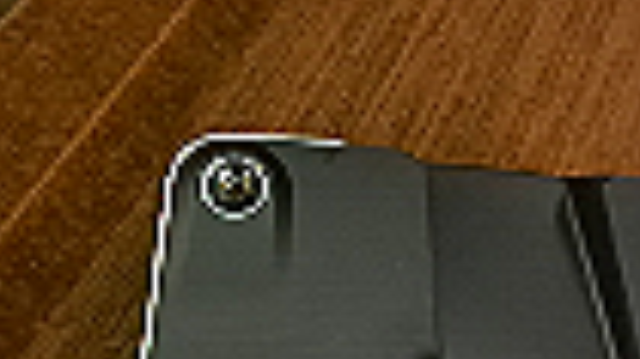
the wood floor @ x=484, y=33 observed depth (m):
0.936
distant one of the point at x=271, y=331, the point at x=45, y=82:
point at x=45, y=82
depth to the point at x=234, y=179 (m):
0.467
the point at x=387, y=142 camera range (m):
0.810
